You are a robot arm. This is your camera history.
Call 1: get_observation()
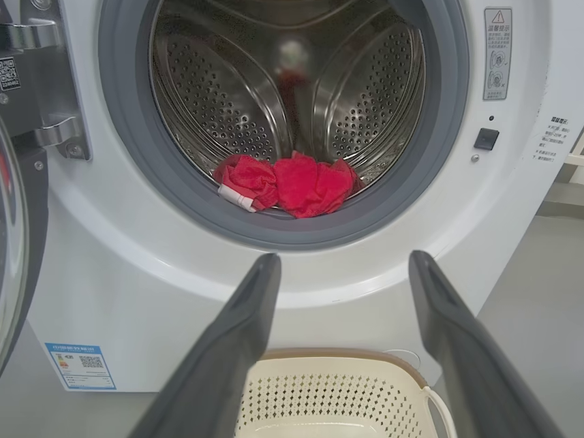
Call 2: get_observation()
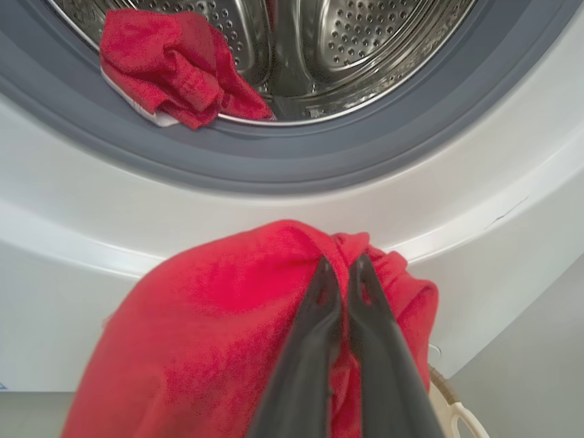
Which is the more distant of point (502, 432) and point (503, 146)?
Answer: As for point (502, 432) and point (503, 146), the farther away is point (502, 432).
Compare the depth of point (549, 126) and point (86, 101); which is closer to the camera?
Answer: Looking at point (549, 126) and point (86, 101), the camera sits closer to point (549, 126).
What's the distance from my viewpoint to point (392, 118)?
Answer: The range from the camera to point (392, 118) is 201 millimetres.
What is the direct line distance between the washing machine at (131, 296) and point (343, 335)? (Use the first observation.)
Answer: The distance of the washing machine at (131, 296) from point (343, 335) is about 282 millimetres.
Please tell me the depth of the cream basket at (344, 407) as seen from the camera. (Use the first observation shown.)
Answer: The estimated depth of the cream basket at (344, 407) from the camera is 523 millimetres.
